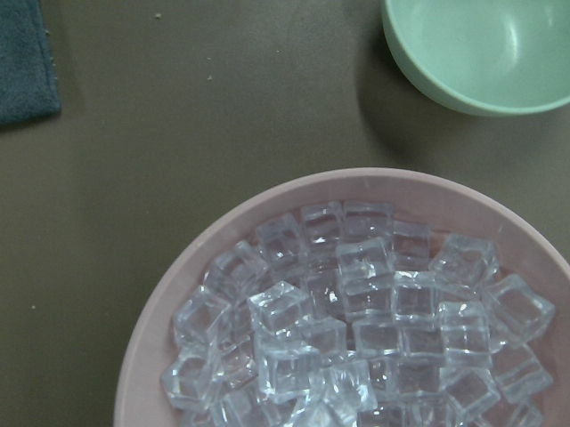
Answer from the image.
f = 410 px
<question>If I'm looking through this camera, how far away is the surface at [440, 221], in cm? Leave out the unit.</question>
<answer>19.8</answer>
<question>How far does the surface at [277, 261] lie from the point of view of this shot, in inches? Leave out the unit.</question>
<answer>8.0</answer>
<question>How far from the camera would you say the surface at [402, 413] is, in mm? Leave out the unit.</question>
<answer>203</answer>
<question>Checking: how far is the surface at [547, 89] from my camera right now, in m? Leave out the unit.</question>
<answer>0.232</answer>
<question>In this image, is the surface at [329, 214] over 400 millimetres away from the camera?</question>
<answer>No</answer>
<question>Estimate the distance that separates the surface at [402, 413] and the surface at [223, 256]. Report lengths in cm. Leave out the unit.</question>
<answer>11.8</answer>
